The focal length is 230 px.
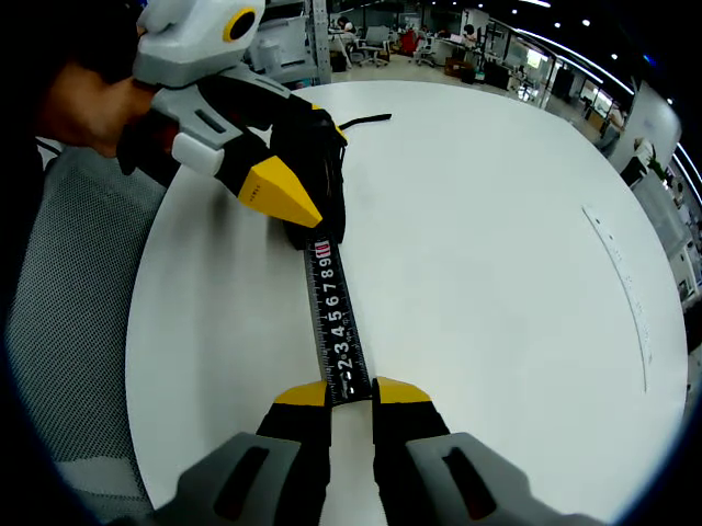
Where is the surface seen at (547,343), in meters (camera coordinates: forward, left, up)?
(0.128, -0.151, -0.057)

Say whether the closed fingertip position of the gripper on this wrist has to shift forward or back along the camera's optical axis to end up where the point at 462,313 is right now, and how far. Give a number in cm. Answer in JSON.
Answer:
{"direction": "forward", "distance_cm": 1.9}

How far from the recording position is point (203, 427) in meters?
0.107

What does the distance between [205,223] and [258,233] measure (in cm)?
7.0

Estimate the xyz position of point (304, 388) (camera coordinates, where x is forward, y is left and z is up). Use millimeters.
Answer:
(94, 23, -53)

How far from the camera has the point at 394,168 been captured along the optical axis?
21.8 cm

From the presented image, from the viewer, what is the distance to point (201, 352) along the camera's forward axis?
0.441 feet

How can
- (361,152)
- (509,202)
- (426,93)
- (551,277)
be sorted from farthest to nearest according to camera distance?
(426,93), (361,152), (509,202), (551,277)

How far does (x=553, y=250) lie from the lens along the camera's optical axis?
0.553ft

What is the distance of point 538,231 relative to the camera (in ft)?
0.587

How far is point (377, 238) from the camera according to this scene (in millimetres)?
176

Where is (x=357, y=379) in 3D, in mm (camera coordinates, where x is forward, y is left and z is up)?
(113, -1, -57)

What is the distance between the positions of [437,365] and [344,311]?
67mm

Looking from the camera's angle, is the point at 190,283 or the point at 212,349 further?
the point at 190,283

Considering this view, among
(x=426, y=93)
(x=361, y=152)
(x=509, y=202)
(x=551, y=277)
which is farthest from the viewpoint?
(x=426, y=93)

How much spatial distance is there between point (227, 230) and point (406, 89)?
1.454 feet

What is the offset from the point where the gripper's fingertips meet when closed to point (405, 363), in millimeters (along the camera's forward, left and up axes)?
(6, -27, 6)

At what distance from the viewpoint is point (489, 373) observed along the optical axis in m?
0.124

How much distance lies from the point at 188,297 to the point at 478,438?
9.41 inches

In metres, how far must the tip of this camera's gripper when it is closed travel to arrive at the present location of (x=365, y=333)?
0.028

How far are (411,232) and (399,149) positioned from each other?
124 millimetres

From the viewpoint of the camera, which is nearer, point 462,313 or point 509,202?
point 462,313

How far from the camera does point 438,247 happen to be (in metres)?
0.171

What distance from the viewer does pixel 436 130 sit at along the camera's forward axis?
265 mm

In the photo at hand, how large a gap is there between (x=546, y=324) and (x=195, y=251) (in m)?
0.310

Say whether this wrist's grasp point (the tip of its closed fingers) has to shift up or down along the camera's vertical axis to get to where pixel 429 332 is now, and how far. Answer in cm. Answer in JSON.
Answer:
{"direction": "up", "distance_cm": 2.2}

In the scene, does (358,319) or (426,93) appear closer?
(358,319)
